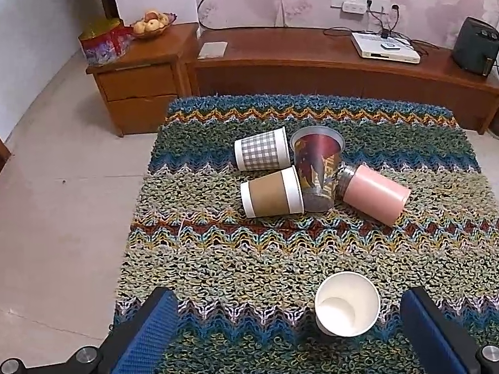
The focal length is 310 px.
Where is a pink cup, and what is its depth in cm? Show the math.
Position in the image: (374, 195)
Opposite edges: (338, 175), (403, 209)
Size in pixels = √((403 − 338)² + (209 − 175)²) = 73 px
Physical size ≈ 10.8 cm
Depth = focal length × physical size ÷ size in pixels = 310 × 10.8 ÷ 73 = 45.9 cm
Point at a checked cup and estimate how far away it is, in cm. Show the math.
Position in the image: (260, 149)
Opposite edges: (235, 160), (288, 146)
Size in pixels = √((288 − 235)² + (160 − 146)²) = 55 px
Physical size ≈ 8.7 cm
Depth = focal length × physical size ÷ size in pixels = 310 × 8.7 ÷ 55 = 49.0 cm
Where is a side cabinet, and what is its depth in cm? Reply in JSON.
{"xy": [141, 74], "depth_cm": 118.4}
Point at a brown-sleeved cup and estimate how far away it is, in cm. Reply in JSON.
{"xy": [271, 199], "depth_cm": 42.4}
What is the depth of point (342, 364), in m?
0.347
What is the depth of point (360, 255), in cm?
43.4
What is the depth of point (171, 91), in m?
1.283
